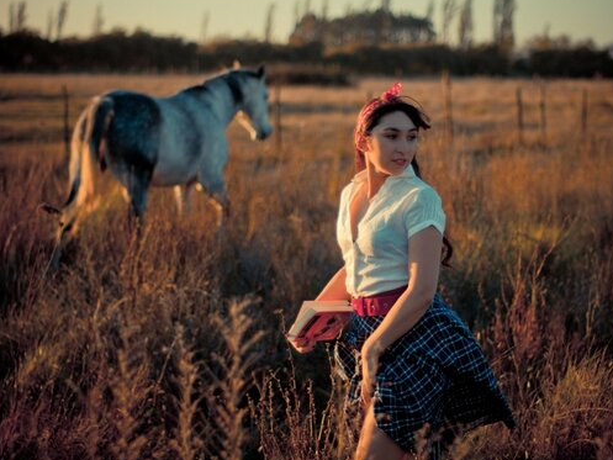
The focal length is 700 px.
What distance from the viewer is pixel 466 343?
2.12m

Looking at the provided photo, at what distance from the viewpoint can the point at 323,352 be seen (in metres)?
4.46

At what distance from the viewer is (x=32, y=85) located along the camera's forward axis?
1137 inches

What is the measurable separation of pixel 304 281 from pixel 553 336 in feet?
5.97

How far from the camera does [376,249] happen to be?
2.13 m

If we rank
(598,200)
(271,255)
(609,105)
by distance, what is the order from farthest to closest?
(609,105), (598,200), (271,255)

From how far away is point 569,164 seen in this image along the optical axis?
843 centimetres

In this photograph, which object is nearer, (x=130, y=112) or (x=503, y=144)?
(x=130, y=112)

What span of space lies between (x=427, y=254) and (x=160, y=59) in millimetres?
47983

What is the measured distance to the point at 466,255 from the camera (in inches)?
200

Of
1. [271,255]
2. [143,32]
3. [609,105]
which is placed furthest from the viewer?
[143,32]

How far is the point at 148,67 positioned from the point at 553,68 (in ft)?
94.9

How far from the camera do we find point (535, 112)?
2584cm

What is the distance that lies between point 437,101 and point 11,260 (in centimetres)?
2767

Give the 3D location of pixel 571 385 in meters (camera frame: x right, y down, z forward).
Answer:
(1.26, 0.74, 3.27)

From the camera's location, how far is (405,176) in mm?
2155

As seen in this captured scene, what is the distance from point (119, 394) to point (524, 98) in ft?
112

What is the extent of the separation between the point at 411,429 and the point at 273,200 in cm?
499

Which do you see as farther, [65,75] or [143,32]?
[143,32]

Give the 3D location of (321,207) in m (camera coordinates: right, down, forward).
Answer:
(0.15, -0.23, 7.19)

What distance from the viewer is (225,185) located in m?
6.87

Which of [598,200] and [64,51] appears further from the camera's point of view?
[64,51]

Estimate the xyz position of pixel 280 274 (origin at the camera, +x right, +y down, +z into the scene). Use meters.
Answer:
(-0.18, 0.32, 4.96)
